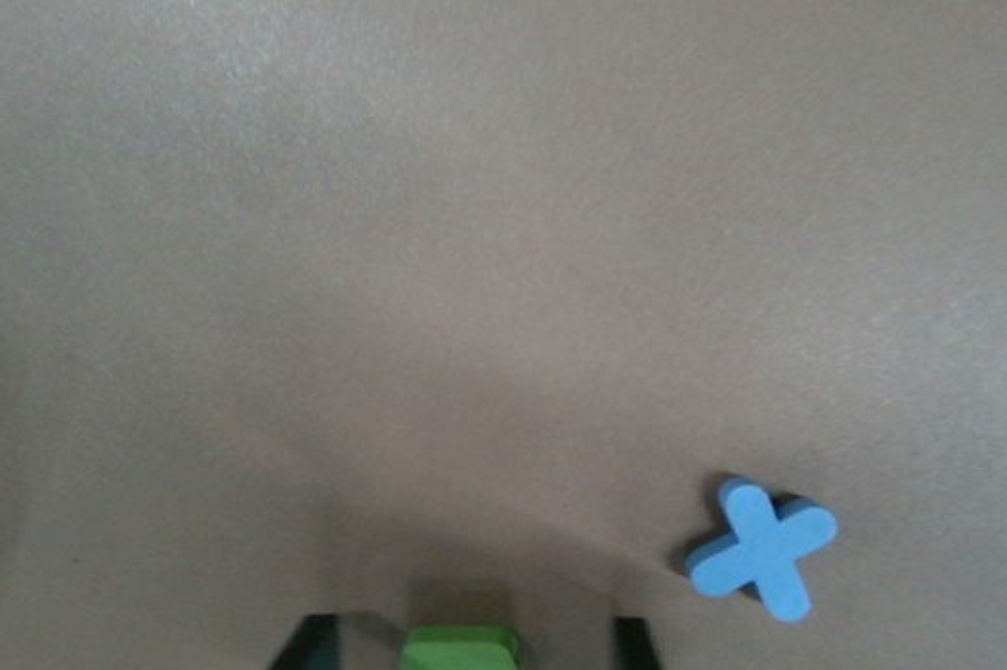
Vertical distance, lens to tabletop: 15 cm.
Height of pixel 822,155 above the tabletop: 0 cm.
